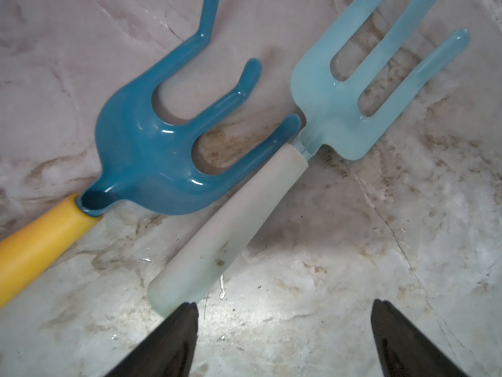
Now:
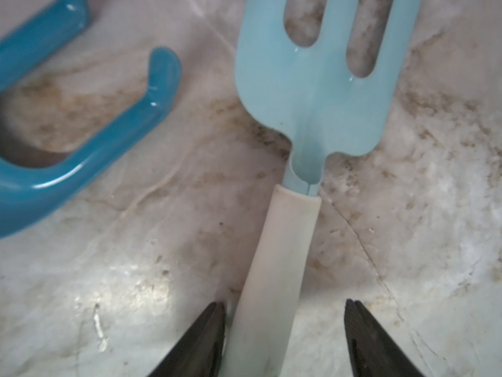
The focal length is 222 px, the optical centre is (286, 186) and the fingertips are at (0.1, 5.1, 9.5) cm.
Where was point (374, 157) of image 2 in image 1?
[404, 177]
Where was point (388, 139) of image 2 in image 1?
[413, 165]
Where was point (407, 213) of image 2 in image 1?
[430, 219]
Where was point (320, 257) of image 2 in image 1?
[366, 247]
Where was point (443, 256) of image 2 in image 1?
[462, 257]
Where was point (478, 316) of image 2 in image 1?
[499, 315]
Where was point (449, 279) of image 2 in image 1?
[469, 277]
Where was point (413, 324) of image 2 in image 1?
[440, 313]
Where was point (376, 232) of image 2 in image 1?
[407, 232]
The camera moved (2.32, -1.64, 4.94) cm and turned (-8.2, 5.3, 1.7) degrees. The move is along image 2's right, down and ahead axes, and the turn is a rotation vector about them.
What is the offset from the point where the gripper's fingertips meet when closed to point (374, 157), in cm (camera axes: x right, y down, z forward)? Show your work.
In image 1: (404, 177)
Lens distortion: small, but non-square pixels can throw off triangulation
Depth ≈ 10.0 cm
Right of the camera = (x - centre x) * depth / focal length = (374 - 286) * 10.0 / 222 = 4.0 cm
Down from the camera = (y - centre y) * depth / focal length = (157 - 186) * 10.0 / 222 = -1.3 cm
From the fingertips = (right, down, depth) - fingertips = (4.0, -1.3, 10.0) - (0.1, 5.1, 9.5) = (3.9, -6.4, 0.5) cm
Would closing now pinch that exact spot? no
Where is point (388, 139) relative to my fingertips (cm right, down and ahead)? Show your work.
In image 1: (413, 165)
Lens distortion: small
With the camera's turn undone = (413, 165) rotated by (8.2, -5.3, -1.7) degrees = (389, 131)
Disparity in y = 131 - 139 = -8 px, too small to triangulate
Depth ≈ 10.0 cm
Right of the camera = (x - centre x) * depth / focal length = (388 - 286) * 10.0 / 222 = 4.6 cm
Down from the camera = (y - centre y) * depth / focal length = (139 - 186) * 10.0 / 222 = -2.1 cm
From the fingertips = (right, down, depth) - fingertips = (4.6, -2.1, 10.0) - (0.1, 5.1, 9.5) = (4.5, -7.2, 0.5) cm
Would closing now pinch that exact spot? no
